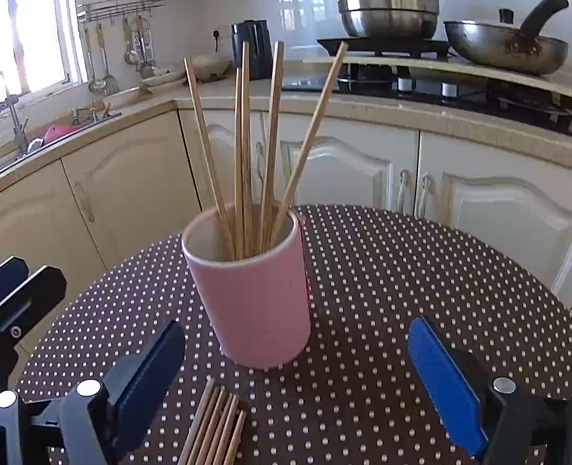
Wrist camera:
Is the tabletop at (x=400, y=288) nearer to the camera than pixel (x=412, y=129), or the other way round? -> tabletop at (x=400, y=288)
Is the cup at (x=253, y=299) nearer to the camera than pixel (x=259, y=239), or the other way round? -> cup at (x=253, y=299)
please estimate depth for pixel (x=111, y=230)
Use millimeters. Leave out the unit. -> 964
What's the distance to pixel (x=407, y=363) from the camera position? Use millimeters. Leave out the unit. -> 232
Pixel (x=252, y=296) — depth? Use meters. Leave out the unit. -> 0.202
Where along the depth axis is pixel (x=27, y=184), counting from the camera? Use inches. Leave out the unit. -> 27.4
